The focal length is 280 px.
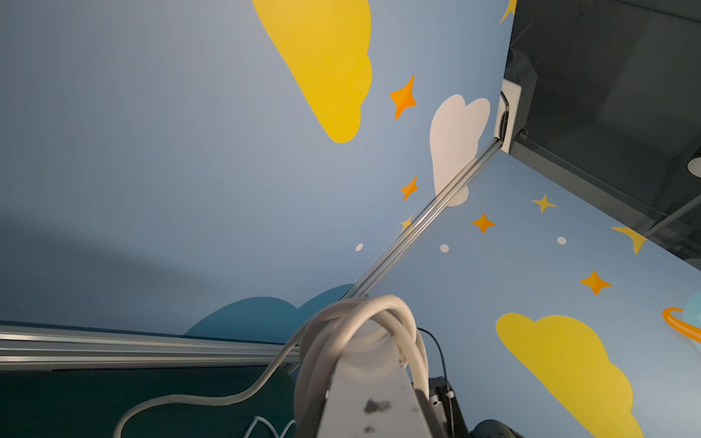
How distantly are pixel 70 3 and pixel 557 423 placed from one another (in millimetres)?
948

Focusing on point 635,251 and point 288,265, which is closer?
point 288,265

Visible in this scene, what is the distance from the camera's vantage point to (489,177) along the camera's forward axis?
834mm

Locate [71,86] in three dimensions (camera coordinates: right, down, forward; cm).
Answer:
(-22.3, -10.0, 24.8)

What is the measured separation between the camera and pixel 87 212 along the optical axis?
0.308 metres

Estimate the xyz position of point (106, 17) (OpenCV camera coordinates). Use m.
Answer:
(-0.185, -0.144, 0.237)

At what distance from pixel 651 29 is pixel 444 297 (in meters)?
2.323

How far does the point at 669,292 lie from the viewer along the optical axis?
1.968 ft

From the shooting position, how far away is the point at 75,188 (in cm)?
28.9

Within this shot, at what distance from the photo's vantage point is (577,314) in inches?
25.33

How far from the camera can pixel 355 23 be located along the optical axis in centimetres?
36.8

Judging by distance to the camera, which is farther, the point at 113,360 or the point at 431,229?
the point at 431,229

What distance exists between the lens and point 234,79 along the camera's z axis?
0.318 metres

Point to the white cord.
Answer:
[361,324]

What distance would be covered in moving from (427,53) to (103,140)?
0.447 meters

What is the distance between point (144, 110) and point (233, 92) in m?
0.084

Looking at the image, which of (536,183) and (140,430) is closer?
(140,430)

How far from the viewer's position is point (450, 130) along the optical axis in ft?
2.178
